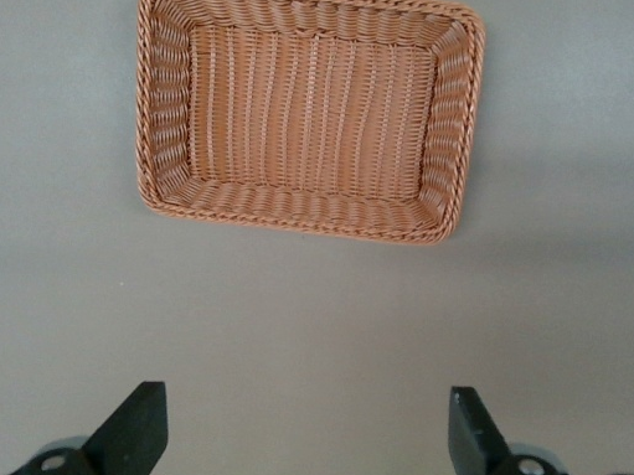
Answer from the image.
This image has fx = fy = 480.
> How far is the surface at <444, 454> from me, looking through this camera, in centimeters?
Around 64.1 cm
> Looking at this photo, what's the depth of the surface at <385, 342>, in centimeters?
Around 60.9 cm
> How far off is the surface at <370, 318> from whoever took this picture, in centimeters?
Around 60.3 cm
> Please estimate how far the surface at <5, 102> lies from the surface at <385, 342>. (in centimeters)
Around 53.5 cm
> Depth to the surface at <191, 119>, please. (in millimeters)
Around 554 mm
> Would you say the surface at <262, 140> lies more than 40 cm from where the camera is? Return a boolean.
True
